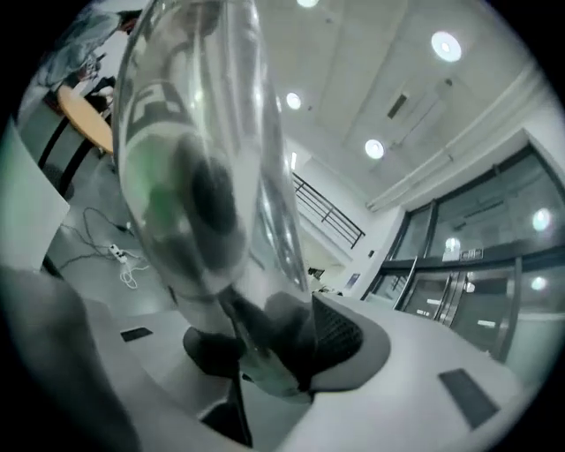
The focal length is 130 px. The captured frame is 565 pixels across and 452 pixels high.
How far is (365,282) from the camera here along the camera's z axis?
2.672 meters

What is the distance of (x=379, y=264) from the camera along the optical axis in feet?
9.163
